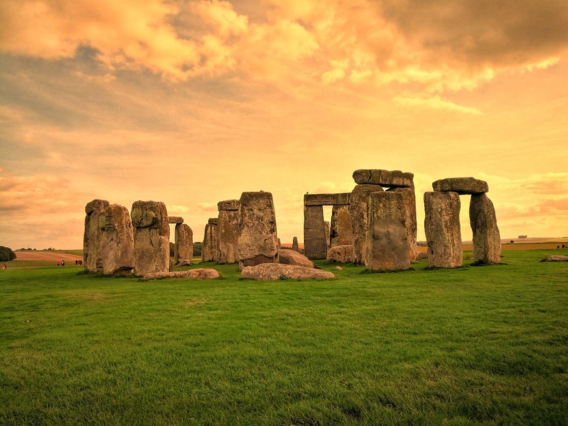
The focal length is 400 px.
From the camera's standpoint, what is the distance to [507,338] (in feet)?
18.2

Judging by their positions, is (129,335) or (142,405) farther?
(129,335)

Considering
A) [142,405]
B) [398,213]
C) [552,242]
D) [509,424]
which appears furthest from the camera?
[552,242]

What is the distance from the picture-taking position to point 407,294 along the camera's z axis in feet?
32.0

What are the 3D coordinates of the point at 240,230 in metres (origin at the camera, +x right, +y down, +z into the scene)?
(-1.83, 0.74, 16.72)

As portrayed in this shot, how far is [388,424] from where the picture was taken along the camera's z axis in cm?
331

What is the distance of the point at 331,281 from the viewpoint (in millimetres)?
12312

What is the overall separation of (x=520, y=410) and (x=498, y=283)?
28.0ft

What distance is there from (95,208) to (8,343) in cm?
1566

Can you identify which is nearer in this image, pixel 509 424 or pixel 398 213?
pixel 509 424

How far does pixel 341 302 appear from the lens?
29.0 feet

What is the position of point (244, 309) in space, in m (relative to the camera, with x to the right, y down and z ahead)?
(-0.81, 1.99, 8.17)

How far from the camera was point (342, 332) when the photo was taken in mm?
6160

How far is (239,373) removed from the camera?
449 centimetres

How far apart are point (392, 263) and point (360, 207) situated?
16.6 feet

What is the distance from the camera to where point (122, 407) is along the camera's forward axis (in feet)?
12.6

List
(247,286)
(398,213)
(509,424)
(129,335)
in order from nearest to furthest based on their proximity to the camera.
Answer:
1. (509,424)
2. (129,335)
3. (247,286)
4. (398,213)

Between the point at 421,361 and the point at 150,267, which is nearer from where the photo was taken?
the point at 421,361

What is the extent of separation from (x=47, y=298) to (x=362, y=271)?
10475 mm

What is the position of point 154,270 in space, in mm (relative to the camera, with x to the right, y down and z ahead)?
(-5268, 2356, 16219)

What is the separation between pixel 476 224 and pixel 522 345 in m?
12.6

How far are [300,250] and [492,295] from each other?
22.6 metres

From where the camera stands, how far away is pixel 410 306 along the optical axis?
321 inches
